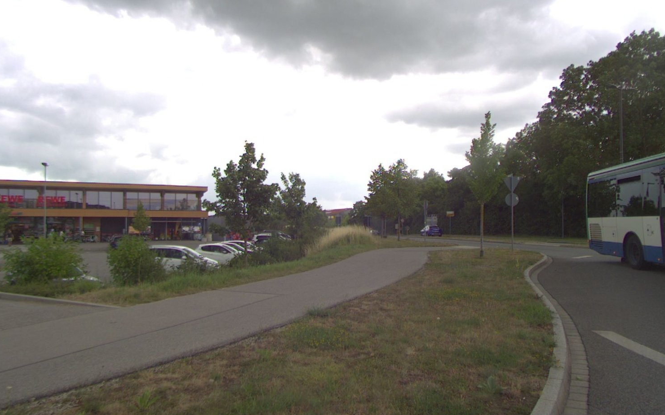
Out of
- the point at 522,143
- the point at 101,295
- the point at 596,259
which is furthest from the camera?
the point at 522,143

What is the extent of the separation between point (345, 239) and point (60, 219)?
49074 mm

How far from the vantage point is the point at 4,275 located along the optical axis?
1154 centimetres

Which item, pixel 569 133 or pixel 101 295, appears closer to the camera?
pixel 101 295

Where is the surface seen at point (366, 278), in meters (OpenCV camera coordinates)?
(0.80, 1.62, 10.54)

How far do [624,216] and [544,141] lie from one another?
1191 inches

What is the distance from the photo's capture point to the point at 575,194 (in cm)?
4402

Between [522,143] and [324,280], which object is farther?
[522,143]

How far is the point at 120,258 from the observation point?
11871mm

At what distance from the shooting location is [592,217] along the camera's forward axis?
1573 centimetres

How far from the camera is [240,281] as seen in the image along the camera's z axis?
10.4 m

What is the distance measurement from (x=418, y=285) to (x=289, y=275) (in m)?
3.74

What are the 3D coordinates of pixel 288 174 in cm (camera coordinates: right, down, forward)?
(-350, -252, 3541)

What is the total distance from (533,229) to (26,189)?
2566 inches

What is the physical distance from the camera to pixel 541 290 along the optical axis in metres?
8.60

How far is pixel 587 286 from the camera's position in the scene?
954cm

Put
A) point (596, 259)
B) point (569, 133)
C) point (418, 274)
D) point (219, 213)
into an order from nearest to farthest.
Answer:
point (418, 274), point (596, 259), point (219, 213), point (569, 133)

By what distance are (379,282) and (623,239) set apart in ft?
28.1

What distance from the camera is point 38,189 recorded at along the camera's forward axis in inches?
2358

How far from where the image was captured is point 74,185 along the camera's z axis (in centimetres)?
6208

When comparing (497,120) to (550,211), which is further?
(550,211)

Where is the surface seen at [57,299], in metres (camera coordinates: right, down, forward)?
(-5.19, 1.68, 8.20)

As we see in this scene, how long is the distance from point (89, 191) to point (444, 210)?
5207cm
